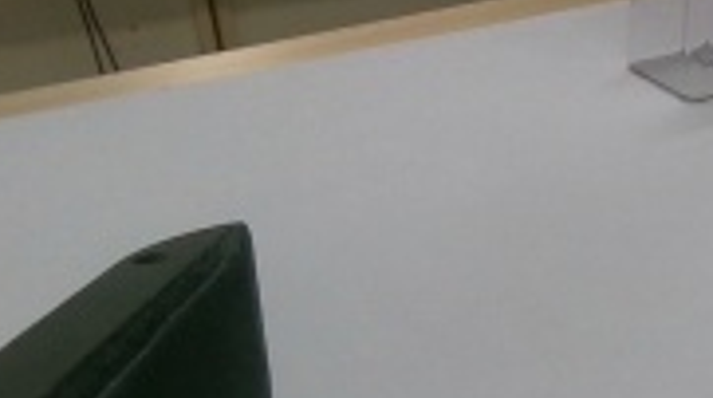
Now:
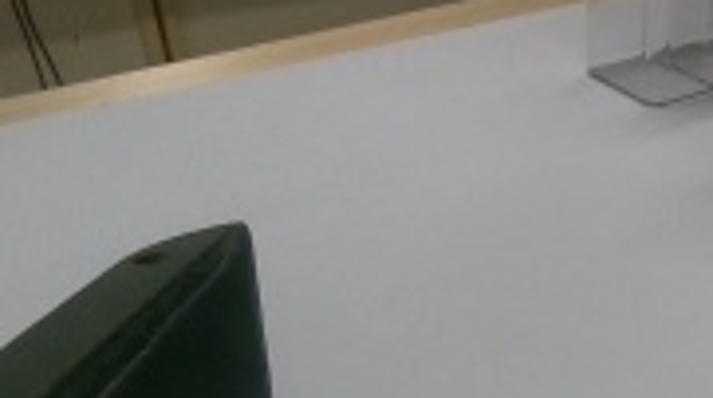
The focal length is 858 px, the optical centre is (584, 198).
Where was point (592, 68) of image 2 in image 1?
[632, 64]
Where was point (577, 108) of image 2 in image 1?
[616, 103]
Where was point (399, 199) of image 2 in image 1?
[440, 185]
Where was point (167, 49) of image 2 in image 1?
[219, 38]
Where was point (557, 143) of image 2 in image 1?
[595, 135]
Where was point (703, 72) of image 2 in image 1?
out of view
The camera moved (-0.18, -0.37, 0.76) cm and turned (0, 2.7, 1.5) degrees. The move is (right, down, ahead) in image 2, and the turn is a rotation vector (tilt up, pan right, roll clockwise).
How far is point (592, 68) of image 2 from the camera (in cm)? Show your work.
Same point in image 1: (632, 64)
Lens distortion: small
Without the rotation = (632, 64) rotated by (0, -2.7, -1.5) degrees = (588, 64)
Shift in x = 588 − 592 = -4 px, too small to triangulate
Depth ≈ 44.8 cm
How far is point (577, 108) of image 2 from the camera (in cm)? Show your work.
Same point in image 1: (616, 103)
Lens distortion: small
Without the rotation = (616, 103) rotated by (0, -2.7, -1.5) degrees = (573, 103)
Shift in y = 103 − 108 = -5 px, too small to triangulate
Depth ≈ 42.1 cm
